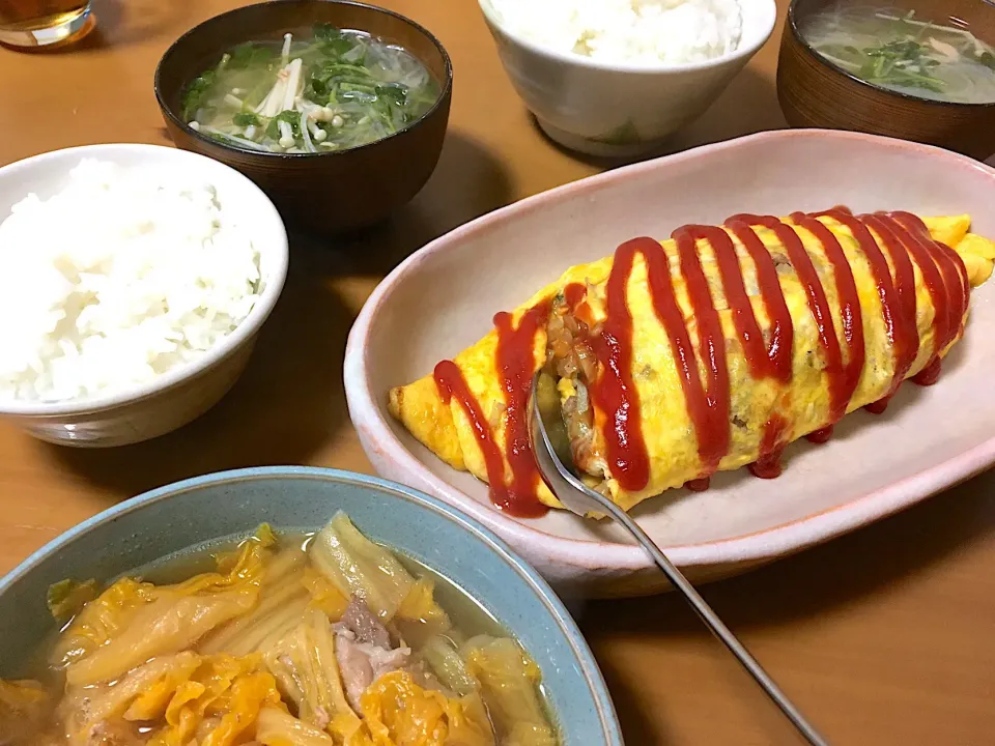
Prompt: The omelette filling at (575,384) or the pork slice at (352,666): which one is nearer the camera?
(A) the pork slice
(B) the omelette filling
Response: (A)

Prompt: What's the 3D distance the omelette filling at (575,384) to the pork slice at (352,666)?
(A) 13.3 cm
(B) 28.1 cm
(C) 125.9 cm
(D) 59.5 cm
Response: (A)

